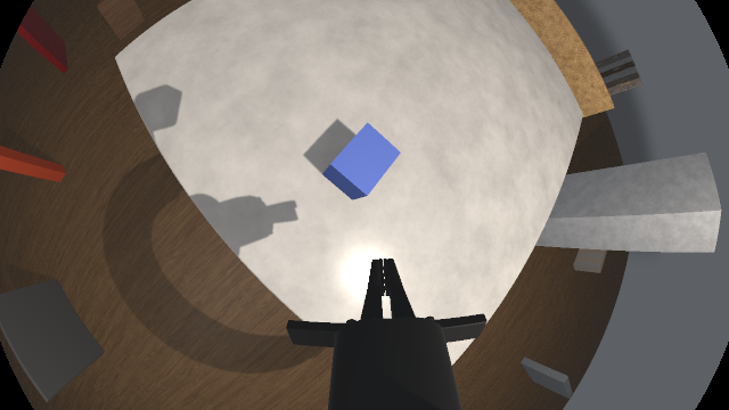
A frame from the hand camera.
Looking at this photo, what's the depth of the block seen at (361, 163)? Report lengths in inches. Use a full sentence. Relative to the camera, the block seen at (361, 163) sits at a depth of 9.3 inches.
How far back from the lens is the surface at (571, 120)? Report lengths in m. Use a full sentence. The surface at (571, 120) sits 0.513 metres from the camera.
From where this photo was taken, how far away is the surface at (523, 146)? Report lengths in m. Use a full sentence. Relative to the camera, the surface at (523, 146) sits at a depth of 0.404 metres.
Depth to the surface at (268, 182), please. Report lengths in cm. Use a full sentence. The camera is separated from the surface at (268, 182) by 25.9 centimetres.
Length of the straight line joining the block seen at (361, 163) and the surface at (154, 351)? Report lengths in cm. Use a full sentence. The block seen at (361, 163) and the surface at (154, 351) sit about 122.2 centimetres from each other.
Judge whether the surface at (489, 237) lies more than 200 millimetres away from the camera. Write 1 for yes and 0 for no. 1
